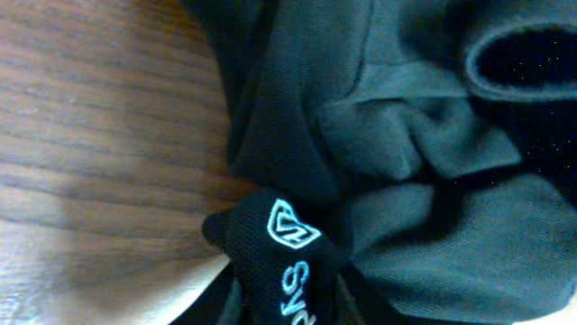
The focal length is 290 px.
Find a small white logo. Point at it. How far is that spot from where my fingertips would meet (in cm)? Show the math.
Where the fingertips would meet: at (287, 267), depth ≈ 9.5 cm
Small white logo: at (291, 233), depth ≈ 7.9 cm
Forward = object depth - fingertip depth = 7.9 - 9.5 = -1.6 cm
Right of the fingertips ≈ 0.1 cm
Down from the fingertips ≈ -1.5 cm
Total distance = sqrt(forward^2 + right^2 + down^2) = sqrt((-1.6)^2 + 0.1^2 + (-1.5)^2) = 2.2 cm
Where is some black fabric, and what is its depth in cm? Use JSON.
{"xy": [409, 140], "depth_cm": 10.0}
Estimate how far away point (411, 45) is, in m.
0.09
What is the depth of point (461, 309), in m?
0.10
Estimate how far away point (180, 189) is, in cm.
10.0
